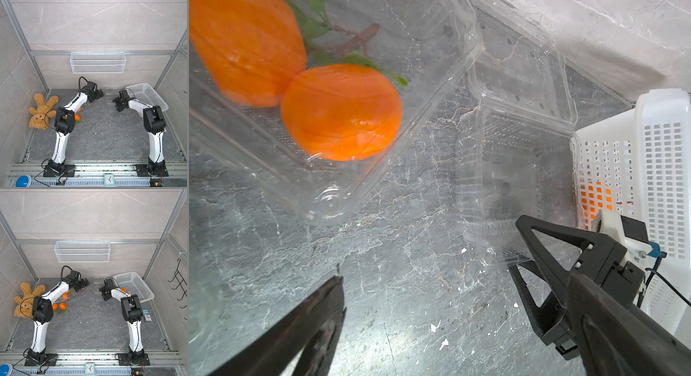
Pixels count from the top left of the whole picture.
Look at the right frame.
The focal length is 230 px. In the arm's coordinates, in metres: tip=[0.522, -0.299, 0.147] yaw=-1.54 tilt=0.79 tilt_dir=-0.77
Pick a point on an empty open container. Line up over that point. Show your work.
Empty open container: at (521, 165)
Going straight down, the gripper lands at: (371, 233)
Offset right in the picture ≈ 0.191 m
Offset up in the picture ≈ 0.057 m
Picture right, in the arm's axes = (cos(yaw), sin(yaw)) = (cos(-1.54), sin(-1.54)) = (0.031, -1.000)
Picture up, in the arm's axes = (-sin(yaw), cos(yaw)) = (1.000, 0.031)
Move = offset right × picture right + offset up × picture up = 0.191 × (0.031, -1.000) + 0.057 × (1.000, 0.031) = (0.063, -0.189) m
New position = tip + move = (0.522, -0.299) + (0.063, -0.189) = (0.585, -0.488) m
Length of the move = √(0.063² + (-0.189)²) = 0.199 m
Lined up before the move (within 0.02 m)? 0.199 ≥ 0.02, so no
